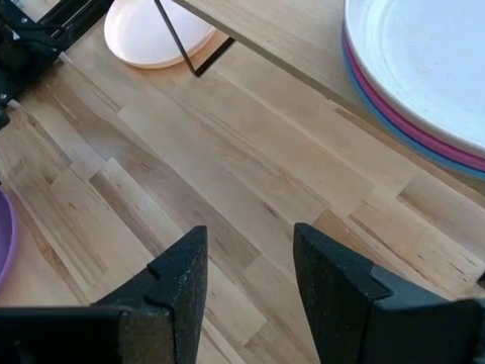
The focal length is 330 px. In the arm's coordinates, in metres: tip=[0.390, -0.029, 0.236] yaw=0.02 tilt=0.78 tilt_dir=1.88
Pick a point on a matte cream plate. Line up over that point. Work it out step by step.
Matte cream plate: at (447, 51)
Where the gripper would land: (298, 289)
Offset right in the picture ≈ 0.107 m
Offset up in the picture ≈ 0.122 m
Picture right, in the arm's axes = (cos(yaw), sin(yaw)) = (cos(0.02), sin(0.02)) = (1.000, 0.020)
Picture up, in the arm's axes = (-sin(yaw), cos(yaw)) = (-0.020, 1.000)
Move = offset right · picture right + offset up · picture up = 0.107 · (1.000, 0.020) + 0.122 · (-0.020, 1.000) = (0.105, 0.124) m
Target = tip + move = (0.390, -0.029) + (0.105, 0.124) = (0.495, 0.095) m
Length of the move = √(0.105² + 0.124²) = 0.162 m
Already lined up (within 0.02 m)? 0.162 ≥ 0.02, so no
